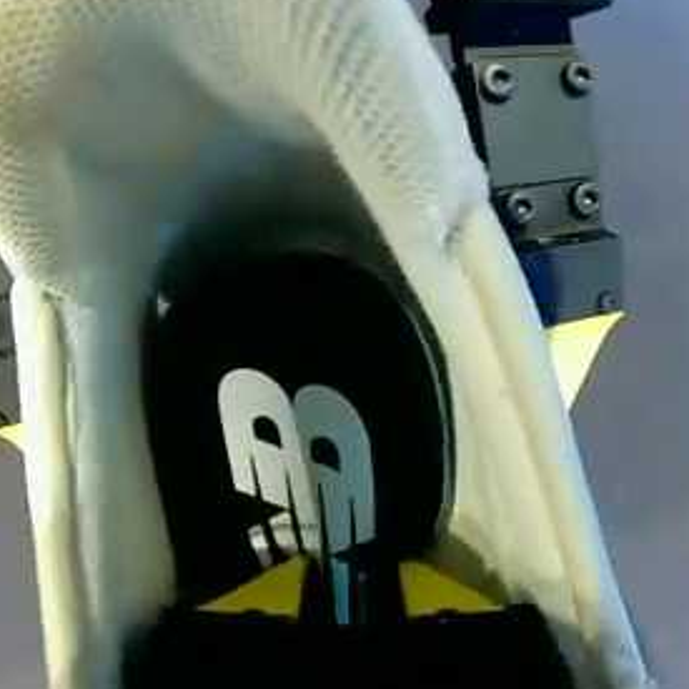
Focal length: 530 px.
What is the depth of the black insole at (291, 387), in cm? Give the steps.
Physical size ≈ 5.9 cm
Endpoints: (266, 256), (325, 558)
Size in the image = √((325 - 266)² + (558 - 256)²) = 308 px
Depth = focal length × physical size / size in the image = 530 × 5.9 / 308 = 10.2 cm
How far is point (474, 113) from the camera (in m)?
0.073
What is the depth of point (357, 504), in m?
0.099
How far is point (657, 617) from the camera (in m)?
0.132
